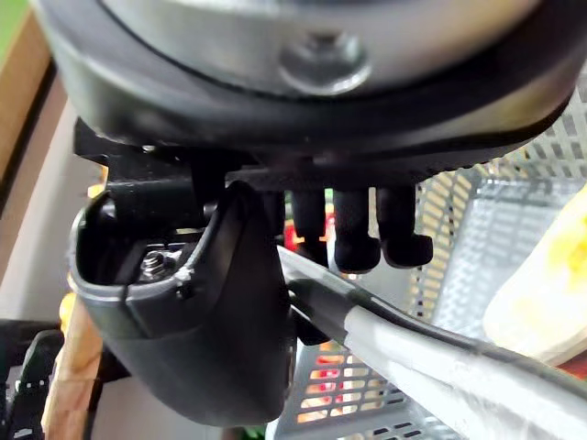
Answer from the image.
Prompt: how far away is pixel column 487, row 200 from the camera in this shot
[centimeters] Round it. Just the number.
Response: 33

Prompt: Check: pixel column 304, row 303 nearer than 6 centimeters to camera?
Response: No.

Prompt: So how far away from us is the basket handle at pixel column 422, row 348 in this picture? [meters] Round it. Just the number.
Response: 0.07

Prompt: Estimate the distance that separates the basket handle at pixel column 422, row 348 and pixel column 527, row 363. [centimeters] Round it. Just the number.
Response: 2

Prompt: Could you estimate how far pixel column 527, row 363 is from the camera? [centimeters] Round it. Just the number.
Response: 6

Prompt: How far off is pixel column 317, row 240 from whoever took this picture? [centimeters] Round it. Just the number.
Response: 13

